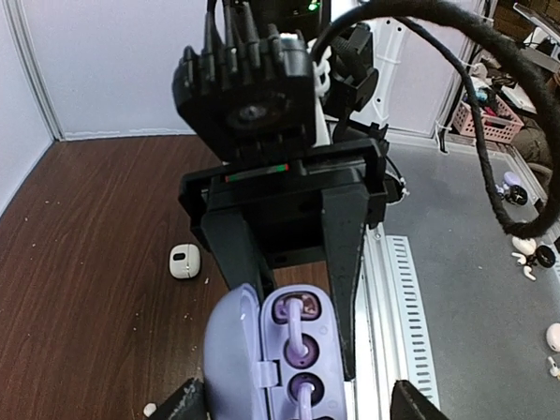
how much left or right till im lined up with the lavender charging case near <248, 374>
(Unit: cm)
left by 1.5cm

In the wrist cam, what up/down offset separates the end effector's pointing axis from the lavender charging case near <248, 374>, in cm?
up by 1.2cm

